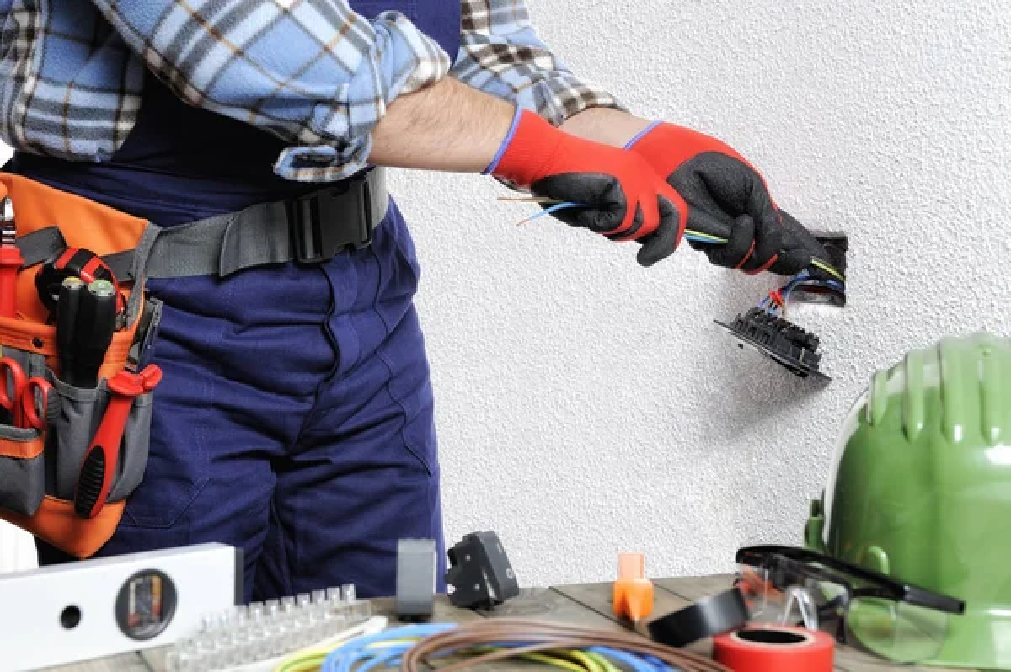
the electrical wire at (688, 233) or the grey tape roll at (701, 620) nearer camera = grey tape roll
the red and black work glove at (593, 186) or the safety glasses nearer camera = safety glasses
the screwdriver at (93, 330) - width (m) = 0.03
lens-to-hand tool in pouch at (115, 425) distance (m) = 1.53
